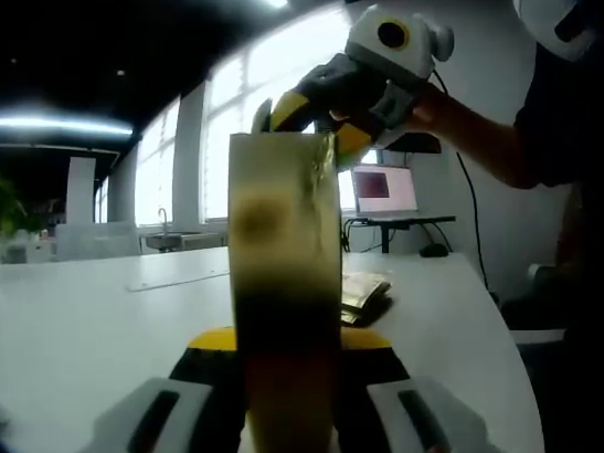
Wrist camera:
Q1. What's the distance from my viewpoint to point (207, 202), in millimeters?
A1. 2256 millimeters

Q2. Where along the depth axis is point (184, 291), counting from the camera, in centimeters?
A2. 41.6 centimeters

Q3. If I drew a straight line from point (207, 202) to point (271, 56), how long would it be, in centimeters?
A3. 159.3 centimeters

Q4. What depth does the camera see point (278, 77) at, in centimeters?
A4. 170.4 centimeters

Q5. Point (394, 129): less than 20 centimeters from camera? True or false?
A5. True

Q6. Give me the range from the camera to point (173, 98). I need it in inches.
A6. 109.8 inches

